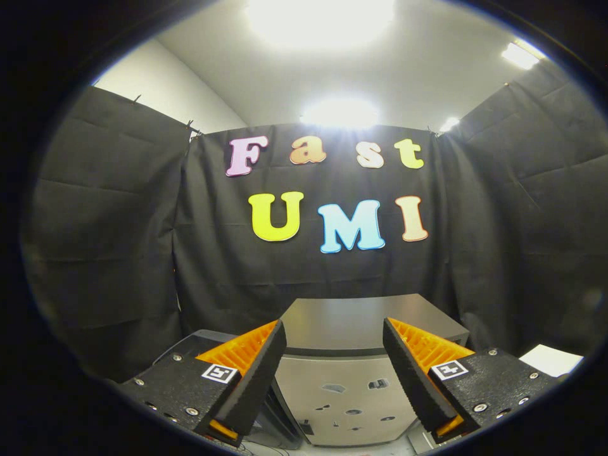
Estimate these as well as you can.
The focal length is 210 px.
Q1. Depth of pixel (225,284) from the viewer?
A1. 42.5 in

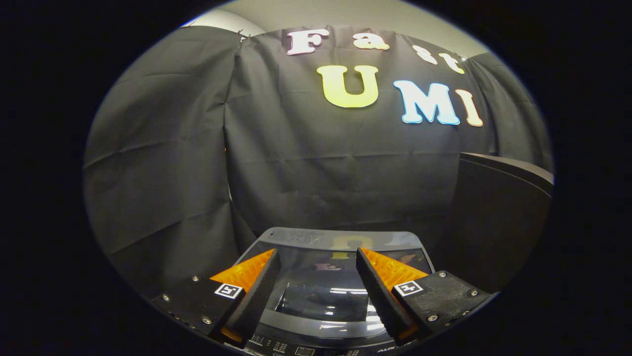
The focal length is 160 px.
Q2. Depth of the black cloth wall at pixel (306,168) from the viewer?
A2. 29.2 in

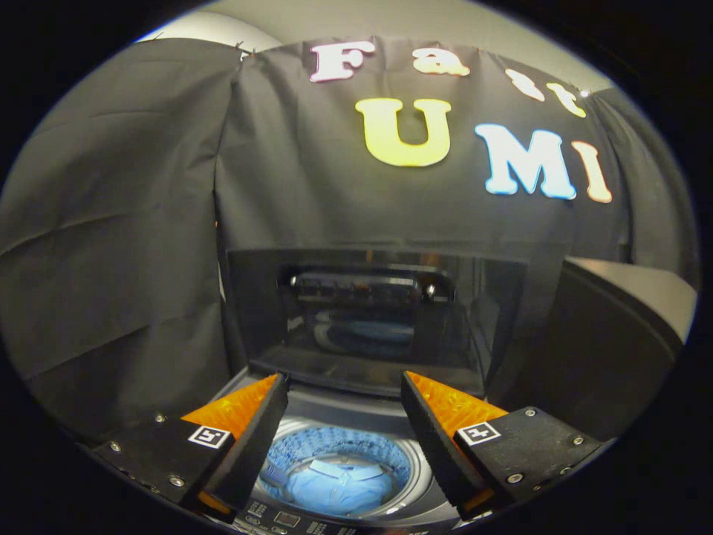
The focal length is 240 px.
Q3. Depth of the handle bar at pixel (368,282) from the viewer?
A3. 9.5 in

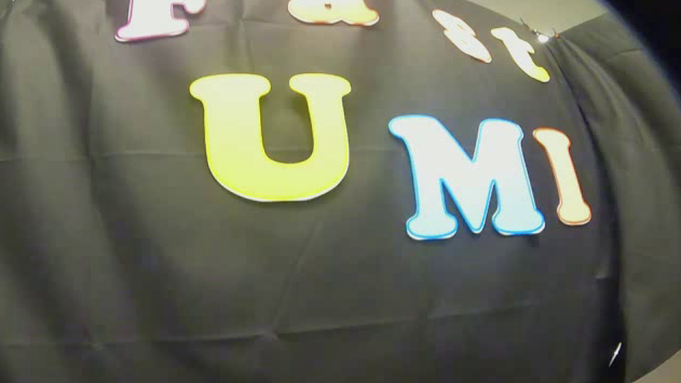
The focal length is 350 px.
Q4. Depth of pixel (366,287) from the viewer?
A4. 25.7 in

